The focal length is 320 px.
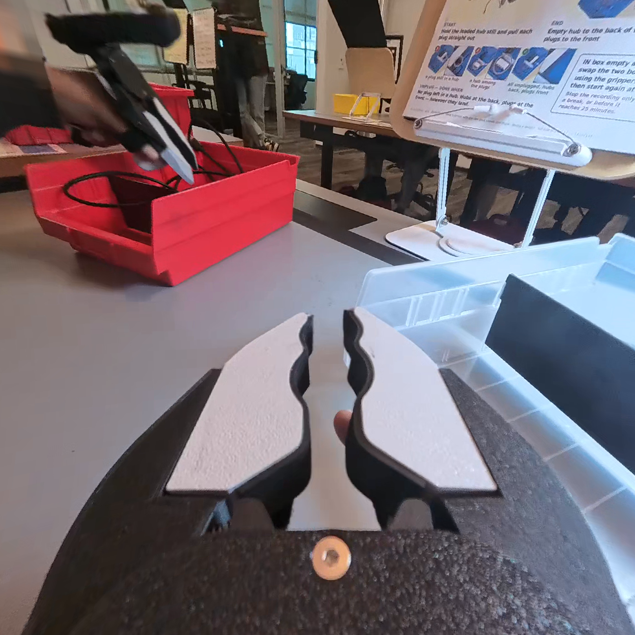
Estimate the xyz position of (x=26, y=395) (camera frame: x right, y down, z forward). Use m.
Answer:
(-0.226, 0.062, 0.255)

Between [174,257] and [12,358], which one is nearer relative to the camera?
[12,358]

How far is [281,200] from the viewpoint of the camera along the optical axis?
520 millimetres

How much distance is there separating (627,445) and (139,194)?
58.1cm

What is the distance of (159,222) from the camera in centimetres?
33.5

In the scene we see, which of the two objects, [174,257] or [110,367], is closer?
[110,367]

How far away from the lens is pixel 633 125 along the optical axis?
298 mm

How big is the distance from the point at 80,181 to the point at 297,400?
48.1cm

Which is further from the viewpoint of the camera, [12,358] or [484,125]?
[484,125]

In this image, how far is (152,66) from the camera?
4.273 m

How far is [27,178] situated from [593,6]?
0.637 metres

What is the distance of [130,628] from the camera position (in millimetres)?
41

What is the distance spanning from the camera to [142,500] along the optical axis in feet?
0.199

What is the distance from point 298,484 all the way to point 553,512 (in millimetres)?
52

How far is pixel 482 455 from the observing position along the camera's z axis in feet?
0.217

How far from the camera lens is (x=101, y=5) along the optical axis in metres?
4.217

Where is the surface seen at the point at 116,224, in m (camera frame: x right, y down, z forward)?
(-0.297, -0.135, 0.498)

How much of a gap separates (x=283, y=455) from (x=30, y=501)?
0.218m

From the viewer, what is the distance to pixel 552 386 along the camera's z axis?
24.1 centimetres

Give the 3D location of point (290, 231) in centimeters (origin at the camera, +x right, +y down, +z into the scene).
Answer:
(-4.3, -14.3, 54.8)

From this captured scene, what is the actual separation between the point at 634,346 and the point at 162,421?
0.450m
